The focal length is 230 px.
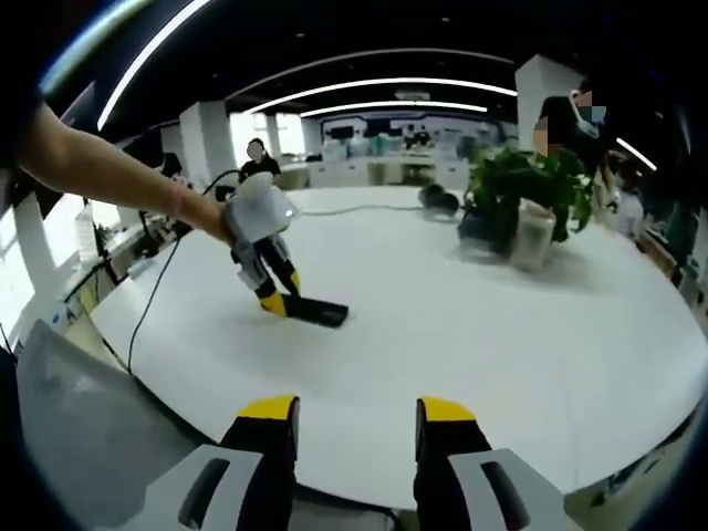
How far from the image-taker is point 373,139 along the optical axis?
4.494m

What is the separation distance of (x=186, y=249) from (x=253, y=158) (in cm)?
193.4

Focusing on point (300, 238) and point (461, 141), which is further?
point (461, 141)

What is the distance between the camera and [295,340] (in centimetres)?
30.7

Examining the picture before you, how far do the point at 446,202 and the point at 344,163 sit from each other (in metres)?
2.266

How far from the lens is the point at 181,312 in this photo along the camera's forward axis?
0.372 metres

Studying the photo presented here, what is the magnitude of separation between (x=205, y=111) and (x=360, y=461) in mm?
4242

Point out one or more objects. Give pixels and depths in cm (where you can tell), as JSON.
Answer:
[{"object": "table", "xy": [498, 321], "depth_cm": 29.7}, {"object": "potted plant", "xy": [517, 198], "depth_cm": 38.3}, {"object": "black cable", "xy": [153, 294]}]

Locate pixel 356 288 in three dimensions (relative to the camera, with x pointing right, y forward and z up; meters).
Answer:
(0.003, 0.397, -0.005)

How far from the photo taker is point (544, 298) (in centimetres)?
32.3

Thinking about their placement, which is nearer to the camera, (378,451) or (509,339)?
(378,451)

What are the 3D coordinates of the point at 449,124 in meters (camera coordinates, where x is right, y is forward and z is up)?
(2.167, 4.125, 3.699)

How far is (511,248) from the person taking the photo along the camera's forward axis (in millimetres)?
426

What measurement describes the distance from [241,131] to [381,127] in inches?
122.57

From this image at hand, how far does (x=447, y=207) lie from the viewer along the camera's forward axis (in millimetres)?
623

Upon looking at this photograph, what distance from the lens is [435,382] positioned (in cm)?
23.6

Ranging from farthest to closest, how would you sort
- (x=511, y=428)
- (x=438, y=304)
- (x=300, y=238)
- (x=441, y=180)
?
(x=441, y=180), (x=300, y=238), (x=438, y=304), (x=511, y=428)

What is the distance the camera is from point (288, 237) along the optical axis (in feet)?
2.038
